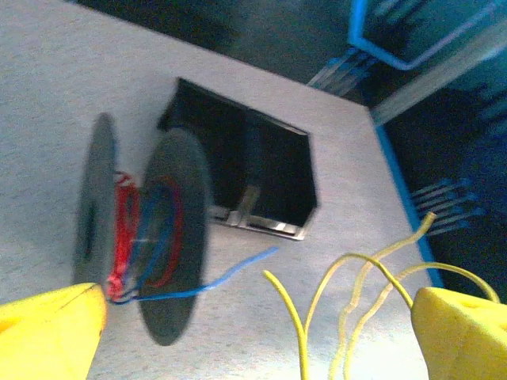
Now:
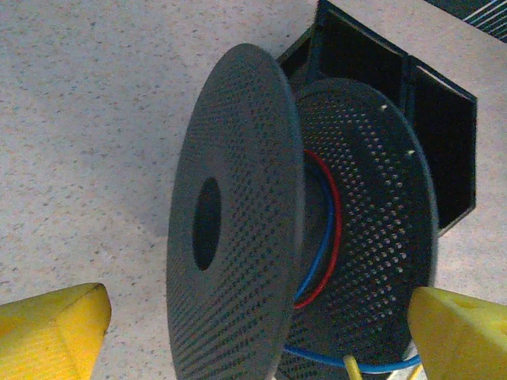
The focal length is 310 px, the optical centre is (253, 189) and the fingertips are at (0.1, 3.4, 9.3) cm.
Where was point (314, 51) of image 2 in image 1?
[173, 110]
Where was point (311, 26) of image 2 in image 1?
[172, 94]
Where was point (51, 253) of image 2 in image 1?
out of view
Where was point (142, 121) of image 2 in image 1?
[48, 170]
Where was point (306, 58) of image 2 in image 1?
[171, 115]
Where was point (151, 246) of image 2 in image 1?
[58, 264]
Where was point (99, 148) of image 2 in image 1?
[10, 192]
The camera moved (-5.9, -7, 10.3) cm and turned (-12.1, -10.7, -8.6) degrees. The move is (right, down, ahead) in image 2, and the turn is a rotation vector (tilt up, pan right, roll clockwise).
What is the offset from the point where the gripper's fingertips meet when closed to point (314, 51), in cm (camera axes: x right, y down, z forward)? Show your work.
In image 1: (173, 110)
Lens distortion: small
Corrected for the turn = (173, 110) rotated by (12.1, 10.7, 8.6) degrees = (247, 31)
Shift in x = 247 - 314 = -67 px
Pixels from centre = 247 - 253 = -6 px
Depth = (focal length * move right - pixels from centre * move ahead) / shift = (310 * (-5.9) - (-6) * 10.3) / (-67) = (-1829 - (-61.8)) / (-67) = -1767.2 / (-67) = 26.4 cm
Right of the camera = (x - centre x) * depth / focal length = (314 - 253) * 26.4 / 310 = 5.2 cm
Down from the camera = (y - centre y) * depth / focal length = (51 - 189) * 26.4 / 310 = -11.8 cm
From the fingertips = (right, down, depth) - fingertips = (5.2, -11.8, 26.4) - (0.1, 3.4, 9.3) = (5.1, -15.2, 17.1) cm
Between the fingers? no
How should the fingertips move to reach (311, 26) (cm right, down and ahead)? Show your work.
In image 1: (172, 94)
Lens distortion: small
Corrected for the turn = (172, 94) rotated by (12.1, 10.7, 8.6) degrees = (248, 12)
Shift in x = 248 - 311 = -63 px
Pixels from centre = 248 - 253 = -5 px
Depth = (focal length * move right - pixels from centre * move ahead) / shift = (310 * (-5.9) - (-5) * 10.3) / (-63) = (-1829 - (-51.5)) / (-63) = -1777.5 / (-63) = 28.2 cm
Right of the camera ~ 5.4 cm
Down from the camera ~ -15.0 cm
From the fingertips = (right, down, depth) - fingertips = (5.4, -15.0, 28.2) - (0.1, 3.4, 9.3) = (5.3, -18.4, 18.9) cm
Between the fingers? no
